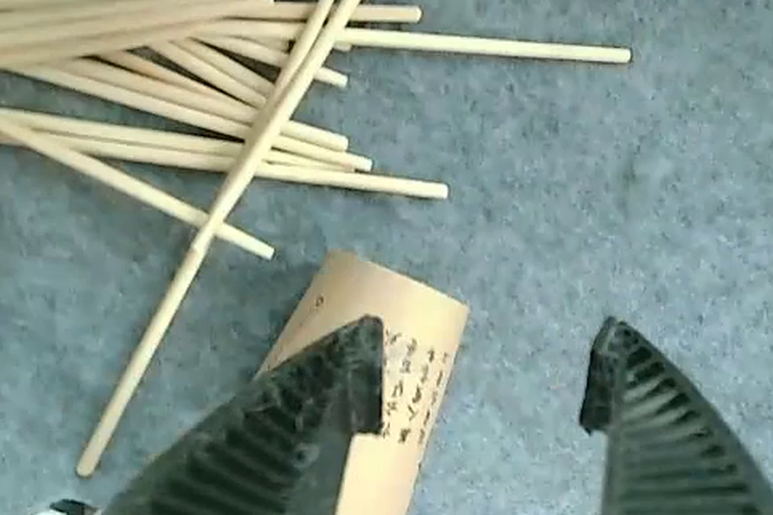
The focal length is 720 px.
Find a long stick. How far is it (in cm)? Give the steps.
Position in the image: (283, 101)
Edges: (86, 476), (299, 71)
Span in the image = √((299 − 86)² + (476 − 71)²) = 458 px
Real span ≈ 16.0 cm
Depth = focal length × real span / span in the image = 720 × 16.0 / 458 = 25.2 cm
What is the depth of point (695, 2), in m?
0.295
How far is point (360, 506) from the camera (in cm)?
21.0
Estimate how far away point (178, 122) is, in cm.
25.6
